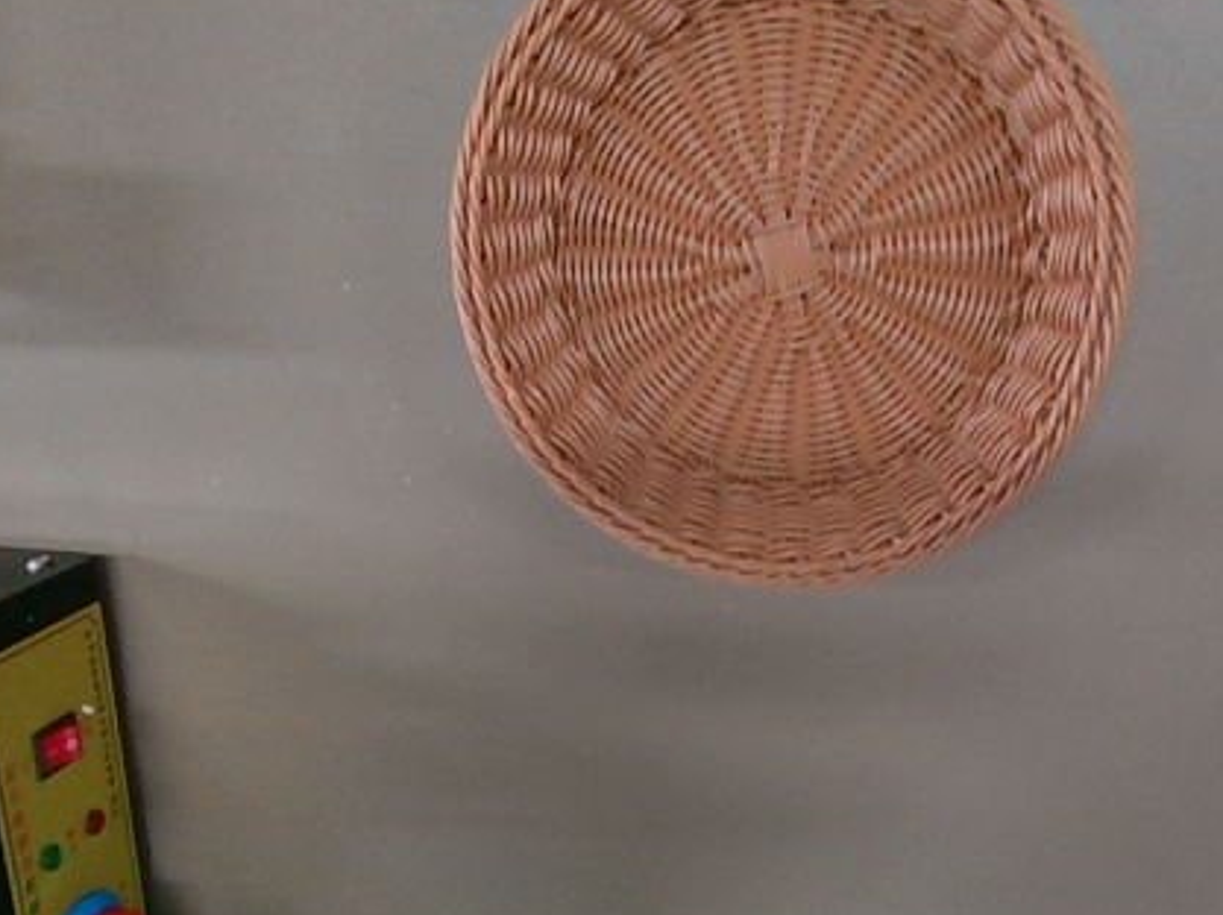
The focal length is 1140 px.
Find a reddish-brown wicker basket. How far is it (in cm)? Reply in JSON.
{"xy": [793, 215], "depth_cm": 52.2}
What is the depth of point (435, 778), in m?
0.643
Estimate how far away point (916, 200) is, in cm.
51.6
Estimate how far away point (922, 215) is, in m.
0.518
